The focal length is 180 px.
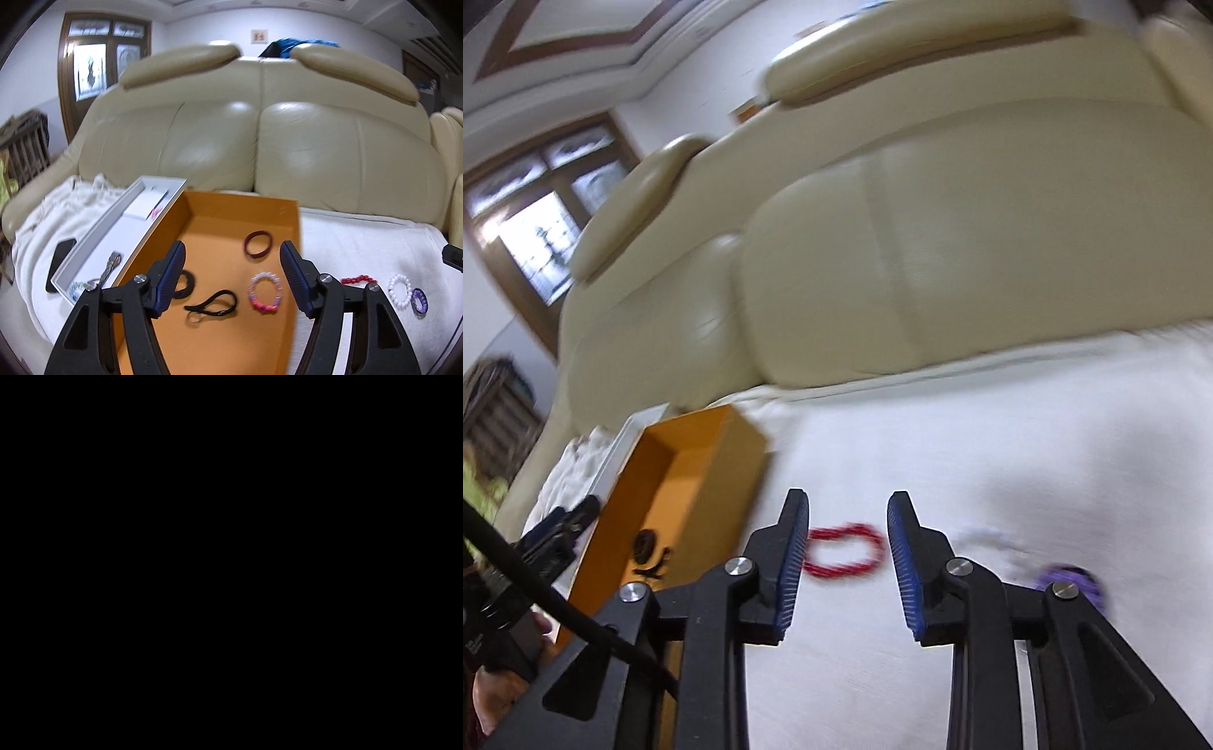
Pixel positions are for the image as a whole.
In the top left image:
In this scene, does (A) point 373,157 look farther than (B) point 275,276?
Yes

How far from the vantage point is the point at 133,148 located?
17.67 inches

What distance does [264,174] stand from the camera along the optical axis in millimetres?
403

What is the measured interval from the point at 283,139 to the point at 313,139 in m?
0.071

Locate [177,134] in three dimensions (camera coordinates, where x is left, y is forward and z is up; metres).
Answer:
(0.140, 0.429, 0.166)

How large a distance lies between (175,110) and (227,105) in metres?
0.158

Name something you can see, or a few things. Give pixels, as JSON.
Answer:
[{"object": "pink bead bracelet", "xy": [266, 292]}, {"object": "red bead bracelet", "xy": [359, 278]}, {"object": "white bead bracelet", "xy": [400, 290]}, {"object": "ring", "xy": [213, 303]}, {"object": "dark red band", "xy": [258, 244]}, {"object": "black hair tie", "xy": [185, 284]}]

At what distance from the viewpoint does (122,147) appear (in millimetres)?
461

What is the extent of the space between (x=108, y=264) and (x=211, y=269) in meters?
0.179

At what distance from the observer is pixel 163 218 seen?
0.833 ft

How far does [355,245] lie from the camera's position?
25.9cm

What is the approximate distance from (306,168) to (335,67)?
36.2 cm

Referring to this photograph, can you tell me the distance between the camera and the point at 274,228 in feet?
0.967

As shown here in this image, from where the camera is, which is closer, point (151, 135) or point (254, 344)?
point (254, 344)

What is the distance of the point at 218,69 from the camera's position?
474 millimetres

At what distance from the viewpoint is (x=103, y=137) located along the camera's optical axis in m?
0.498

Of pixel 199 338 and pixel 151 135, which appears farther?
pixel 151 135

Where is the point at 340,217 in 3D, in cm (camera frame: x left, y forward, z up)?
(-23.5, 33.0, -4.3)
